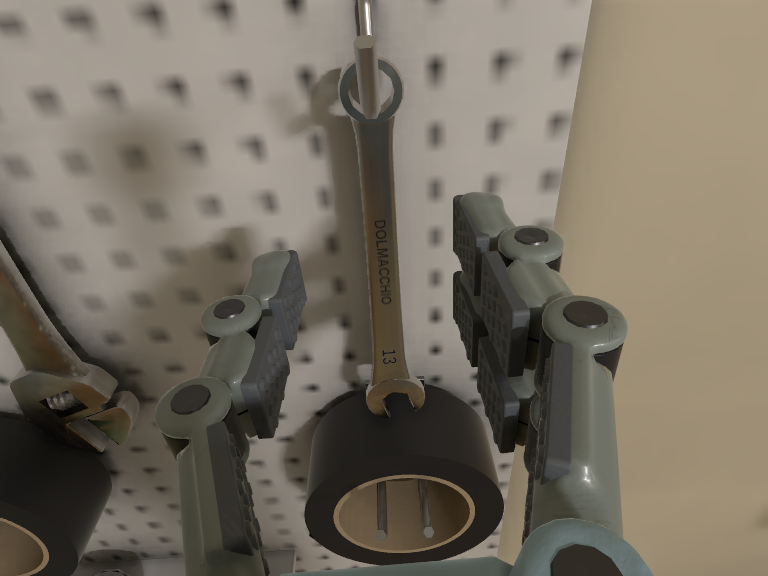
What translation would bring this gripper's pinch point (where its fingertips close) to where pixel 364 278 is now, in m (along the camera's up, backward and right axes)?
(0.003, -0.103, -0.008)

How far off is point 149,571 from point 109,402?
0.240 m

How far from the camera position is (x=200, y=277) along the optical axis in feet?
0.803

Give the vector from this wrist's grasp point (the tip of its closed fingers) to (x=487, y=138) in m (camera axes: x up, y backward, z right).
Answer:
(0.061, -0.060, 0.045)

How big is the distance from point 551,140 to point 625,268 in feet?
0.361

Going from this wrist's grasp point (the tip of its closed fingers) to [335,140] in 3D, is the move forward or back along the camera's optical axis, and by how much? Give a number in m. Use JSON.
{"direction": "forward", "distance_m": 0.058}

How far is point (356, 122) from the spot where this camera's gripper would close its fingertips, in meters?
0.058

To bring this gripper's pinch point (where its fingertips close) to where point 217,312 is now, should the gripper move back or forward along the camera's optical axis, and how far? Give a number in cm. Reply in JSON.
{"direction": "back", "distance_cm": 2.4}

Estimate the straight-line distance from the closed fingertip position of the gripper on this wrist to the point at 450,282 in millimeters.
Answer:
112

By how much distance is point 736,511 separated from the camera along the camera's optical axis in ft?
1.503

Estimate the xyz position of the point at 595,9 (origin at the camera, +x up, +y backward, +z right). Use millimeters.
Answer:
(112, -197, 85)

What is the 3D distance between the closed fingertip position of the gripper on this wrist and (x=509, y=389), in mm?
52

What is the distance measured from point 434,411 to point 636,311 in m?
0.139

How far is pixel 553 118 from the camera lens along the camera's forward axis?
0.201 meters

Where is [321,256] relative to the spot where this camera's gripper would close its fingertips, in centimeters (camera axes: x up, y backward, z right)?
(1.3, -9.3, -2.9)

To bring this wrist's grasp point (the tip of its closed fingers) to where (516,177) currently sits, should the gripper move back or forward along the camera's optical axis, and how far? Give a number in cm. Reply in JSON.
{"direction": "forward", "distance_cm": 7.1}

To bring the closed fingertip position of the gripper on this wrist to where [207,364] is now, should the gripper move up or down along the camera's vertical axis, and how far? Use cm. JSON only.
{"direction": "down", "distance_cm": 2.0}

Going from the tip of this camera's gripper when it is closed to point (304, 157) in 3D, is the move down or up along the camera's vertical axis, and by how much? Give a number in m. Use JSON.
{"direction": "up", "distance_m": 0.054}

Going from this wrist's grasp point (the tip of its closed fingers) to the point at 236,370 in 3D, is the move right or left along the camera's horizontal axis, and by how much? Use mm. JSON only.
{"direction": "left", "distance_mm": 30}

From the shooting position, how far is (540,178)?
0.218 metres
